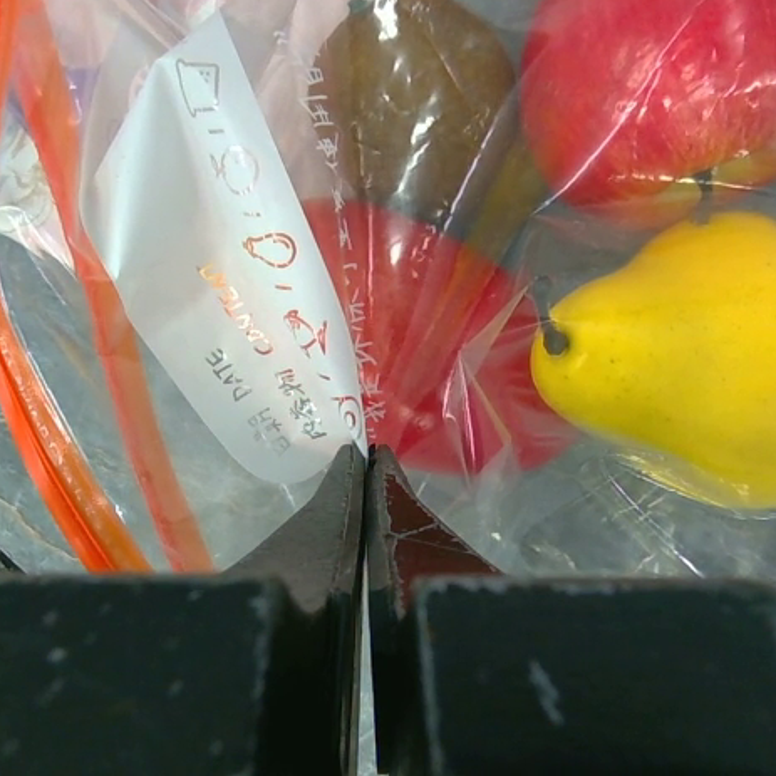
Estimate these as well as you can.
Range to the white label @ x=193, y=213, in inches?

It's roughly 5.4 inches from the lens.

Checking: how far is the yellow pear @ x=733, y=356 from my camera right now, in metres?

Roughly 0.146 metres.

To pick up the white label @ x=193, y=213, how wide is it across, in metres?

I'd estimate 0.042 metres.

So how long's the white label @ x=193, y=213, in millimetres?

Looks like 89 millimetres.

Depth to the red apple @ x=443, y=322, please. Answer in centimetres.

20.3 centimetres or so.

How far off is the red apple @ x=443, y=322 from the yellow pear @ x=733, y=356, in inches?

Best guess: 3.3 inches.

